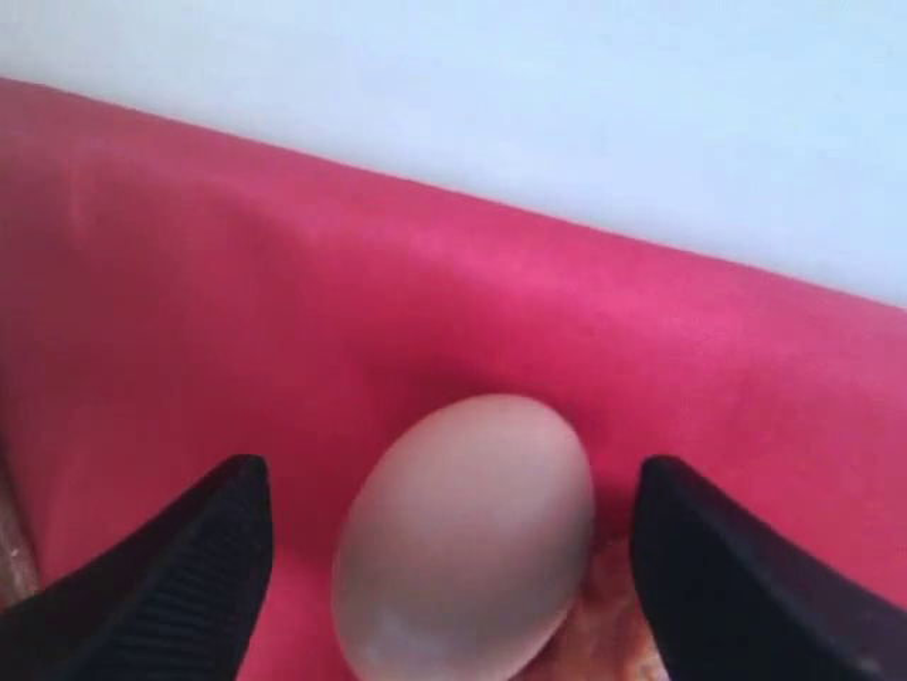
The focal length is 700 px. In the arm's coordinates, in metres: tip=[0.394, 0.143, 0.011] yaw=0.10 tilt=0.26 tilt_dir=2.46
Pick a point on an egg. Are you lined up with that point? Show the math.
Egg: at (465, 532)
Where the gripper would land: (459, 509)
Gap right in the image ≈ 0.003 m
Gap up in the image ≈ 0.003 m
Image right, in the arm's axes = (cos(yaw), sin(yaw)) = (cos(0.10), sin(0.10)) = (0.995, 0.100)
Image up, in the arm's axes = (-sin(yaw), cos(yaw)) = (-0.100, 0.995)
Move = gap right · image right + gap up · image up = 0.003 · (0.995, 0.100) + 0.003 · (-0.100, 0.995) = (0.003, 0.003) m
Goal = tip + move = (0.394, 0.143) + (0.003, 0.003) = (0.397, 0.146) m
Distance to move = √(0.003² + 0.003²) = 0.004 m
Lined up (within 0.02 m)? 0.004 < 0.02, so yes
